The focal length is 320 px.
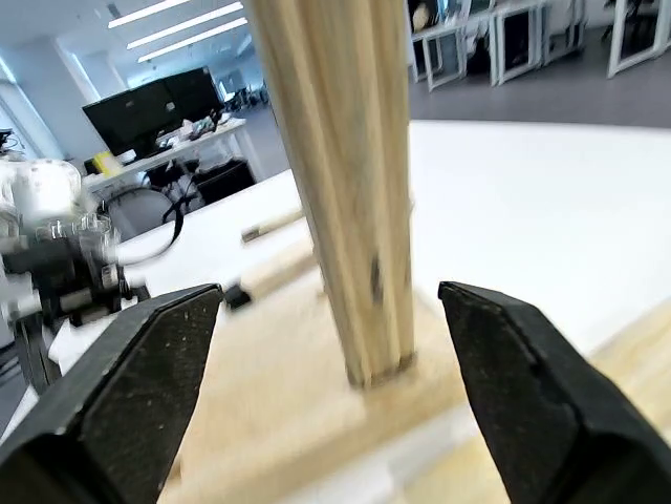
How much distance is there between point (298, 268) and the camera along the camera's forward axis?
330 mm

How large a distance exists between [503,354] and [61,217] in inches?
12.00

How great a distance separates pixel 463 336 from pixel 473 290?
13mm

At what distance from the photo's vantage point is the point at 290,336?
0.230 metres

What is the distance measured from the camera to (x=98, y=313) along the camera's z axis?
0.251 m

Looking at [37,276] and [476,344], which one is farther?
[37,276]

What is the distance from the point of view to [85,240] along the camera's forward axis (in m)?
0.242

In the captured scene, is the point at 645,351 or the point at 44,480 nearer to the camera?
the point at 44,480

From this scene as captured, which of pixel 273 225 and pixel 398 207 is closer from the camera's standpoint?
pixel 398 207

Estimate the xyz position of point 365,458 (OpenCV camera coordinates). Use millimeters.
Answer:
(18, 100, 172)

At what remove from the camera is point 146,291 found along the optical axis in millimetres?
287

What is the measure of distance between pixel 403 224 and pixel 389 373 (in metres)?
0.091

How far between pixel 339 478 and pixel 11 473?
0.158 meters

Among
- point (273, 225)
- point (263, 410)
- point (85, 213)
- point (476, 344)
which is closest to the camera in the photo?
point (476, 344)

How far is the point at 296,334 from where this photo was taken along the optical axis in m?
0.230

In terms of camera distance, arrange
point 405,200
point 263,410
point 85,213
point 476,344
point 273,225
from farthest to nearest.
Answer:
point 273,225, point 85,213, point 263,410, point 405,200, point 476,344

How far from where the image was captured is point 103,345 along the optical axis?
61 millimetres

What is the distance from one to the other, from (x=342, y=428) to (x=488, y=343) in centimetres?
11.5

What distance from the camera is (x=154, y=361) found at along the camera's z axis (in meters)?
0.065

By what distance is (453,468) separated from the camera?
14.6 centimetres

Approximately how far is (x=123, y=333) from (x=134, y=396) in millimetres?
13

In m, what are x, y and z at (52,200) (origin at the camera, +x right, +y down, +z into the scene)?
(-0.220, -0.058, 0.252)

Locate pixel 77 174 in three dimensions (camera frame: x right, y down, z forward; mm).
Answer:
(-231, -89, 289)
